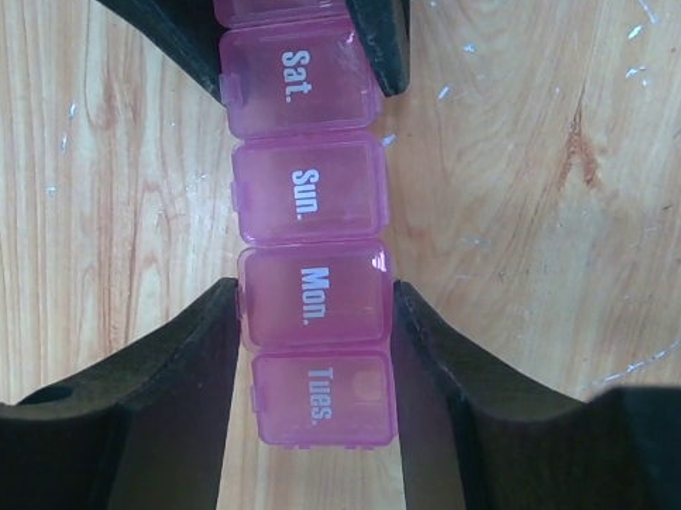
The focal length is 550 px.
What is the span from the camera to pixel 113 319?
0.615 feet

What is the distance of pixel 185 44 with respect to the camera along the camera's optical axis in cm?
12.5

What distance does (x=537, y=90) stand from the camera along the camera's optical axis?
154 mm

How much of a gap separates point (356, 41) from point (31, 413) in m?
0.11

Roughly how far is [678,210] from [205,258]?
5.73 inches

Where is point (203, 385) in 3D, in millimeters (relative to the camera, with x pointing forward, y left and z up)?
(106, 26, -25)

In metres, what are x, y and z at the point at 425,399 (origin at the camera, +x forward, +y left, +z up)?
(0.091, -0.014, -0.023)

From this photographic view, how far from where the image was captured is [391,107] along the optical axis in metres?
0.16

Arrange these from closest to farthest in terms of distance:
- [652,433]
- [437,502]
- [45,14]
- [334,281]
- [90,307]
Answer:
[652,433], [437,502], [334,281], [45,14], [90,307]

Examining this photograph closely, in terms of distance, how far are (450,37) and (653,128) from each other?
0.210 ft

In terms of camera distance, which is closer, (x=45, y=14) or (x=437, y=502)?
(x=437, y=502)

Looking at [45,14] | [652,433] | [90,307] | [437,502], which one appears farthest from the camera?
[90,307]

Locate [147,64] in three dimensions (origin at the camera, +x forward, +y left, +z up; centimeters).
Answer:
(16.3, 5.9, 5.8)

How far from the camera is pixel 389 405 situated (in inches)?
5.86

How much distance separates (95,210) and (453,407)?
147 millimetres

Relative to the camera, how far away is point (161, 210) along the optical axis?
0.17 m

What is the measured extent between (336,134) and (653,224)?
0.326 feet

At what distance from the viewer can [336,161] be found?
5.47 inches

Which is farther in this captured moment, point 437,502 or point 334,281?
point 334,281

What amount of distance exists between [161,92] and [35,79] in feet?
0.13

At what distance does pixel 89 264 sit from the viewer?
183 millimetres

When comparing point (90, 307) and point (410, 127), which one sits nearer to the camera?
point (410, 127)

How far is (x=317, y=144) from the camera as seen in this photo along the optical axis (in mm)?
139
